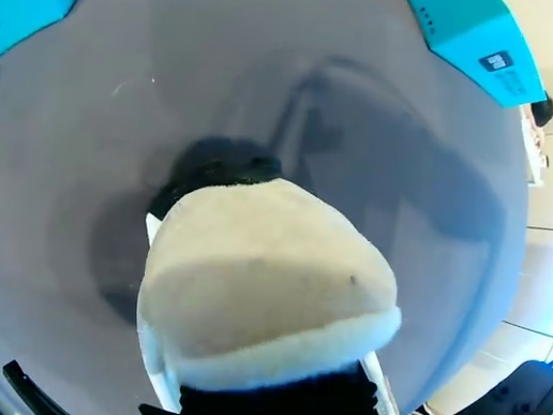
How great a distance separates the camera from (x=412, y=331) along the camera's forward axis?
201 millimetres

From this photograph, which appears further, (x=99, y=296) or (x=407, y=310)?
(x=407, y=310)

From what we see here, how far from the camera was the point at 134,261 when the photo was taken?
0.394 ft

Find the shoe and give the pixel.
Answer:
(265, 265)

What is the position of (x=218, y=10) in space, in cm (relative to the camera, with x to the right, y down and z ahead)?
(-4.6, -14.9, 11.9)

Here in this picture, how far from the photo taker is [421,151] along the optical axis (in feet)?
0.595

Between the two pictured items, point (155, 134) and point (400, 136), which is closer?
point (155, 134)

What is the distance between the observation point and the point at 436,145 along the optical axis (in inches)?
7.46

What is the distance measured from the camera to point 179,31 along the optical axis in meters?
0.113

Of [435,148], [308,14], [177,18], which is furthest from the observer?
[435,148]

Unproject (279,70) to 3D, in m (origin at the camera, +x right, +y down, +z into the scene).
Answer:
(0.002, -0.096, 0.137)

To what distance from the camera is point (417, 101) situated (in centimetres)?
17.8

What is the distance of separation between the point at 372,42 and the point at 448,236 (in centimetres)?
22.6

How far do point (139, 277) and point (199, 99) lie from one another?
12.0 centimetres

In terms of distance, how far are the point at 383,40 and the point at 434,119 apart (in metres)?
0.101

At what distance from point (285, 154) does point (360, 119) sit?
0.071m

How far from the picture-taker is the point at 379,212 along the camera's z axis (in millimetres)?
169

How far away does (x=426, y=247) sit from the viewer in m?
0.192
